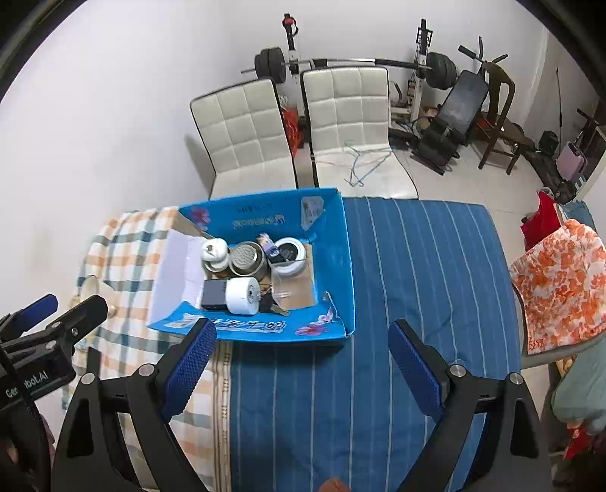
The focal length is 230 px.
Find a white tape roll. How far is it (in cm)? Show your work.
Location: (242, 289)
Opposite edges: (242, 277), (242, 314)
Span in the image = 314 - 277 = 37 px
Real span: about 6.9 cm
Depth = focal length * real span / span in the image = 230 * 6.9 / 37 = 42.9 cm
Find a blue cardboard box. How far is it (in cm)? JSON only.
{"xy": [310, 216], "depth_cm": 47.2}
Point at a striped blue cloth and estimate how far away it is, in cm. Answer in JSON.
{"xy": [316, 414], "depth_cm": 33.5}
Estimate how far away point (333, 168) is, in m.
1.002
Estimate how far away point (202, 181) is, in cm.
124.4
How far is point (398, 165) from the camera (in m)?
0.985
